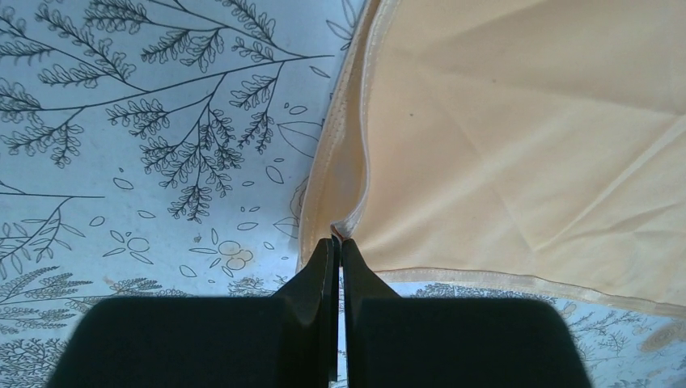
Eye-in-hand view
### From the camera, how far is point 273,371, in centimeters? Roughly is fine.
The depth is 3 cm.

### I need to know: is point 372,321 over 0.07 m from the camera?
no

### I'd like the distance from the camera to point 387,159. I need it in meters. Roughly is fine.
Approximately 0.15 m.

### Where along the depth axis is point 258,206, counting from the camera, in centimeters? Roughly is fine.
15 cm from the camera.

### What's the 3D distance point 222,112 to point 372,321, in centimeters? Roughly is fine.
They're about 11 cm apart.

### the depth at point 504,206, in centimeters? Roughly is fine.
Depth: 18 cm.

